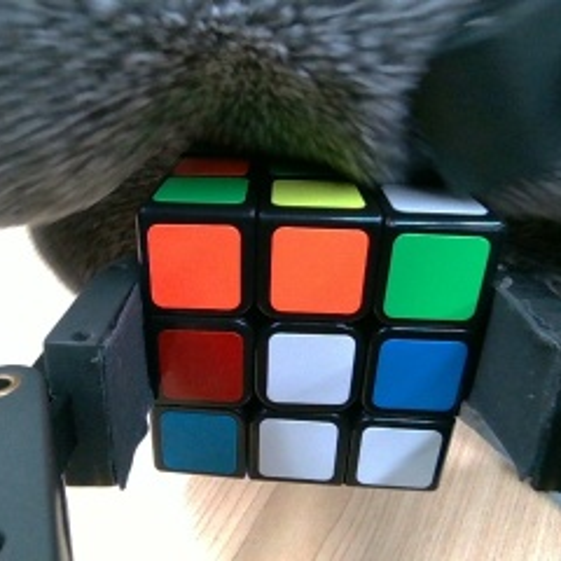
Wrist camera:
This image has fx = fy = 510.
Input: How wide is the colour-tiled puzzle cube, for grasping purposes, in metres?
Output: 0.057 m
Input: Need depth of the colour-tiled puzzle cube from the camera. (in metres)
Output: 0.082 m
